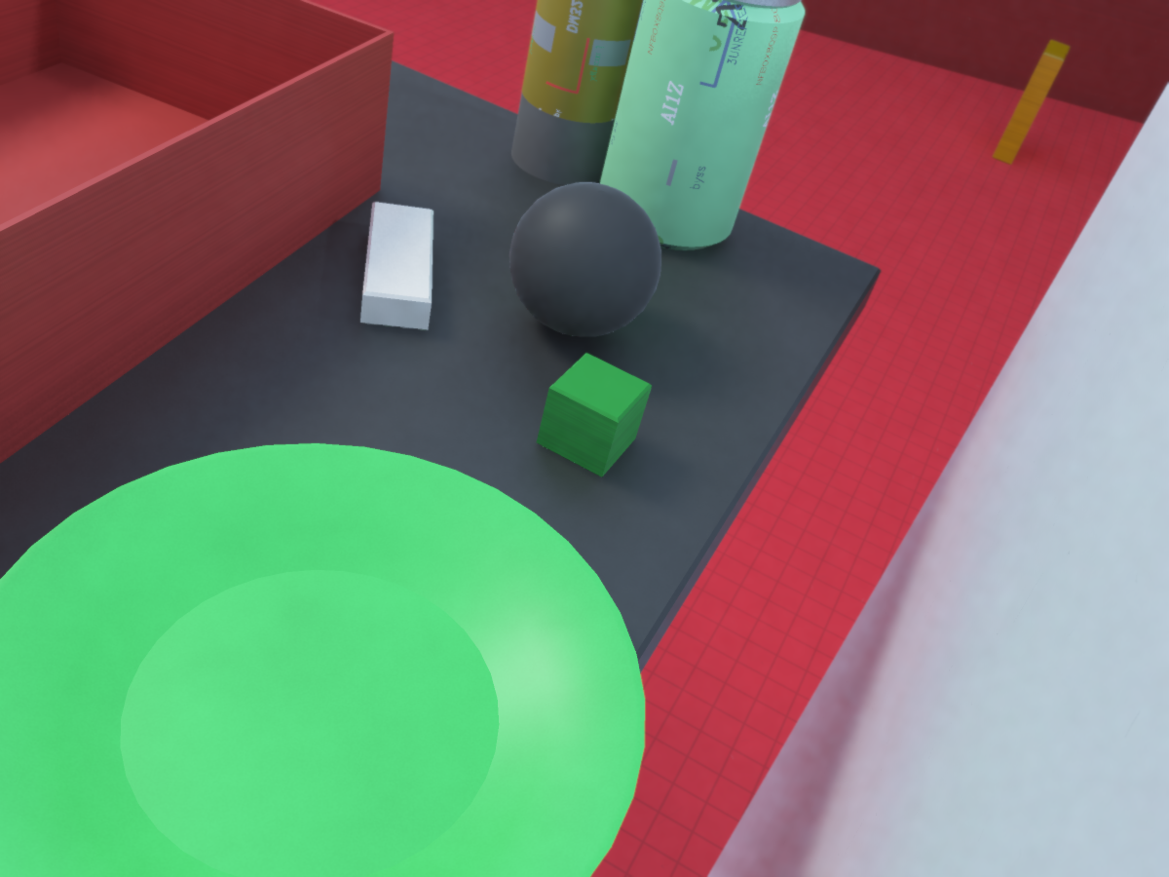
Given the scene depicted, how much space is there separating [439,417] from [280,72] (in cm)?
23.7

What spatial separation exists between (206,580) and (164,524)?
0.075ft

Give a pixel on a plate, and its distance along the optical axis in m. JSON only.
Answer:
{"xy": [312, 679], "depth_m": 0.327}

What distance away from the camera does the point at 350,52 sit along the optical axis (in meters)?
0.49

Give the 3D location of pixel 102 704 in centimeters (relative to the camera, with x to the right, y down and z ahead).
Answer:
(-14.0, 7.7, 30.4)

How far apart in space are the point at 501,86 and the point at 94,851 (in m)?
2.59

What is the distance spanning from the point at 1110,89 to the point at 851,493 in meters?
2.52

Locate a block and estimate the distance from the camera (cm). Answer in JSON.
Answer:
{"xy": [398, 267], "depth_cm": 48.7}

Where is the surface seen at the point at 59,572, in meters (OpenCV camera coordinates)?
(-0.160, 0.041, 0.319)

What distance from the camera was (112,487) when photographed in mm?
374

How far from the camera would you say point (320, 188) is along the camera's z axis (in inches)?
20.06

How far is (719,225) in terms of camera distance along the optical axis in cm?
58.4

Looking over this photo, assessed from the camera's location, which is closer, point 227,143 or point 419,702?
point 419,702

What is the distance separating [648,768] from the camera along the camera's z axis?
1.24 m

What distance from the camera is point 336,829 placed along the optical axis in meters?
0.29

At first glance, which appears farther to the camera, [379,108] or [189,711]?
[379,108]

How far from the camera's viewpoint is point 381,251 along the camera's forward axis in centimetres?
49.4

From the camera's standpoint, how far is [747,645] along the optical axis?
142.0cm

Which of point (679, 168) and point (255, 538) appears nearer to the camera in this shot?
point (255, 538)
